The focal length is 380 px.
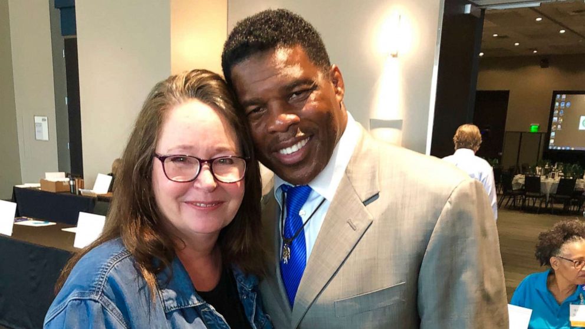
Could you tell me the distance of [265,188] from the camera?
1.45m

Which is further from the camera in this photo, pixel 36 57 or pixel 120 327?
pixel 36 57

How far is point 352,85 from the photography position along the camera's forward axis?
467 cm

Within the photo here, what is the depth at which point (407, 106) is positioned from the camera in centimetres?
435

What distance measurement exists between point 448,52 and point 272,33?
374 cm

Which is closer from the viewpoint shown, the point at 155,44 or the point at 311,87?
the point at 311,87

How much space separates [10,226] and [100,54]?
10.3 feet

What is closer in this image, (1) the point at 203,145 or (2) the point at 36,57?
(1) the point at 203,145

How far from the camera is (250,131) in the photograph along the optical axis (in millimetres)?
1104

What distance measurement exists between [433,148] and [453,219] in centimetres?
361

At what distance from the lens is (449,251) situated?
36.4 inches

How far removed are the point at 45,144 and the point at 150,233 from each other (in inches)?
272

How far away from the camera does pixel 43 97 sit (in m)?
6.58

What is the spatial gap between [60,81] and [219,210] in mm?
6826

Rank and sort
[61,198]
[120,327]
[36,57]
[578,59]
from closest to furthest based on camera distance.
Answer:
[120,327] < [61,198] < [36,57] < [578,59]

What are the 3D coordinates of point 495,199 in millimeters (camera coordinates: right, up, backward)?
(2383, -412, -4512)

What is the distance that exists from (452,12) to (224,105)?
3.96 metres

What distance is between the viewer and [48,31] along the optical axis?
6457 mm

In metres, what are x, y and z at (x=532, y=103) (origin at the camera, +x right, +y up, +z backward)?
(7.93, 2.01, -12.69)

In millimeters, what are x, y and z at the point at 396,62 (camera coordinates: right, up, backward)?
(1182, 1162, -4367)

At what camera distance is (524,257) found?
18.6ft

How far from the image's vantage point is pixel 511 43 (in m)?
11.0

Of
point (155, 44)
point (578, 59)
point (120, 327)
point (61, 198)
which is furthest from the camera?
point (578, 59)
